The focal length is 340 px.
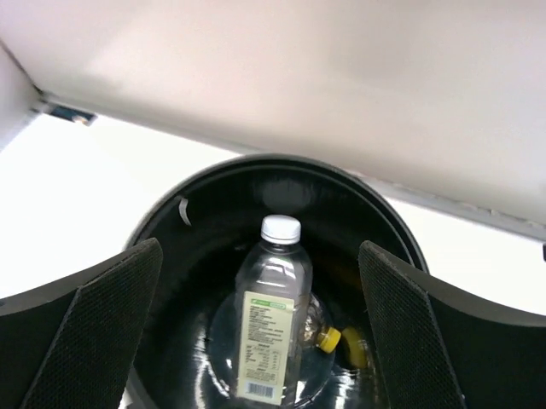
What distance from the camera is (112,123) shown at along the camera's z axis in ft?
2.229

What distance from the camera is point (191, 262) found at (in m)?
0.351

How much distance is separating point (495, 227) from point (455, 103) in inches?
10.09

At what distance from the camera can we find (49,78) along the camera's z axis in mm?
699

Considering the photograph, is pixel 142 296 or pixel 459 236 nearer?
pixel 142 296

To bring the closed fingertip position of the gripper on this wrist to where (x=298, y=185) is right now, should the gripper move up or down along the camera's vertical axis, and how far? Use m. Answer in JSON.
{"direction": "up", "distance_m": 0.040}

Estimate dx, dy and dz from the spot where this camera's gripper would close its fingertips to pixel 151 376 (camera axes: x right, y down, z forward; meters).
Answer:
(-0.089, 0.114, 0.109)

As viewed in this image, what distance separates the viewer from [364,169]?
601 mm

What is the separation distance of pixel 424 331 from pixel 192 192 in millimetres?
241

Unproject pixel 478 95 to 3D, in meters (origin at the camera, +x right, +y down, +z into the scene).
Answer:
(0.255, -0.143, 0.412)

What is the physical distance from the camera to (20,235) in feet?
1.829

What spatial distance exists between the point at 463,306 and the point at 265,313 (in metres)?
0.282

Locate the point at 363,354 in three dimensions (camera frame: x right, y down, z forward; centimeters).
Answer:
(11.4, 18.3, 42.1)

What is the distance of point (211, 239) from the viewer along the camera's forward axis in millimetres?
356

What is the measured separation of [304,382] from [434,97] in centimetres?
41.0

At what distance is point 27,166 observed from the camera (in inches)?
24.74

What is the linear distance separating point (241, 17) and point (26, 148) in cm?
51.2

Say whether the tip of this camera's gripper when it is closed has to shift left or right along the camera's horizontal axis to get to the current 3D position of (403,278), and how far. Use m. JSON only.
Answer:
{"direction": "right", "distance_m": 0.045}

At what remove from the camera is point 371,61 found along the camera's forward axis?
0.421 meters

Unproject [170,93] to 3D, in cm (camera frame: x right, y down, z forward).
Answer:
(-18.6, -21.1, 60.1)

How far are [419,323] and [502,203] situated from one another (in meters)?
0.585

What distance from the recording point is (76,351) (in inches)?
3.42

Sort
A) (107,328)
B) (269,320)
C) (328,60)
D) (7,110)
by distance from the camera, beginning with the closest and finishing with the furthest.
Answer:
(107,328)
(269,320)
(328,60)
(7,110)

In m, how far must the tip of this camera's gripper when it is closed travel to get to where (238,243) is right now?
0.241

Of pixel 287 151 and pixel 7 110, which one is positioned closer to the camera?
pixel 287 151

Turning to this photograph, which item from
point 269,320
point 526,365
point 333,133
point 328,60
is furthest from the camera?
point 333,133

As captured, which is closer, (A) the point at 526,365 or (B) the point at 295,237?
(A) the point at 526,365
